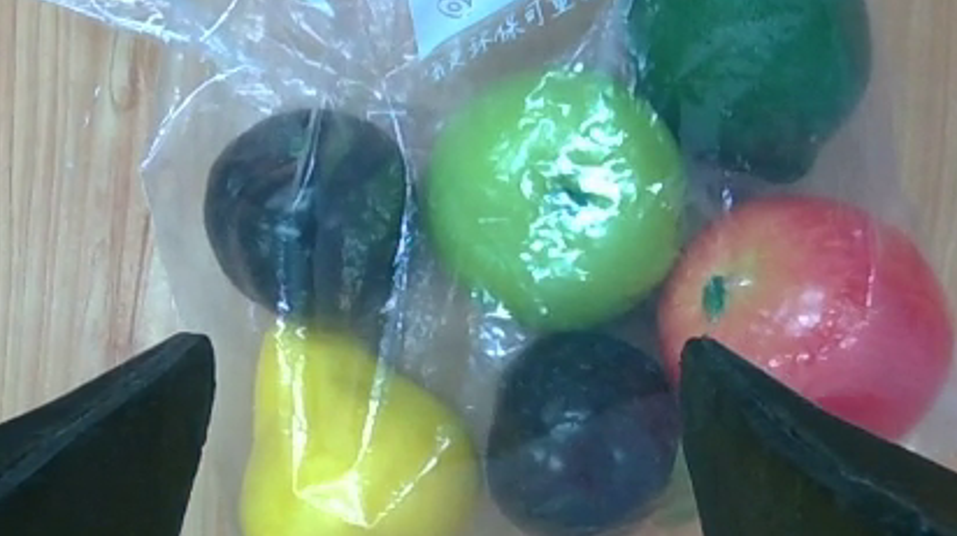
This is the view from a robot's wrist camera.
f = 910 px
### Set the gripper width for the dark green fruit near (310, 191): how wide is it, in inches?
About 2.3 in

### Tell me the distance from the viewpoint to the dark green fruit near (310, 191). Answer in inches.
About 9.9 in

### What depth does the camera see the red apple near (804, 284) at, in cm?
About 23.8 cm

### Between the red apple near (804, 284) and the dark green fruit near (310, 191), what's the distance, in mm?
About 136 mm

